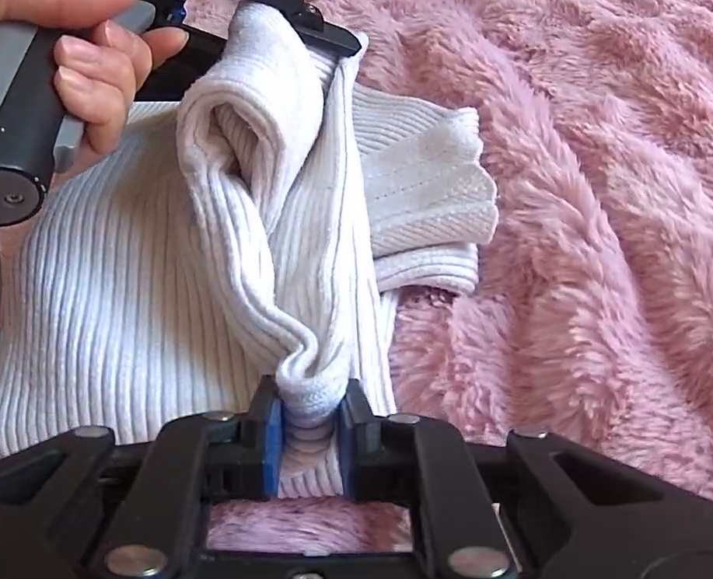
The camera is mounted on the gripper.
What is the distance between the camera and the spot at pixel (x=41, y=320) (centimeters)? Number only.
15.6

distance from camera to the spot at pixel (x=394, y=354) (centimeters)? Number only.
20.0

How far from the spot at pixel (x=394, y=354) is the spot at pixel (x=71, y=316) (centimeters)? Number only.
10.8

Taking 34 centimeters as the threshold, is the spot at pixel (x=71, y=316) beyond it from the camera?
no

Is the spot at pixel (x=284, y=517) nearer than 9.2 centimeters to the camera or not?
no

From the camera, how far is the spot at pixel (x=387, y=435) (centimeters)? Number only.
10.0

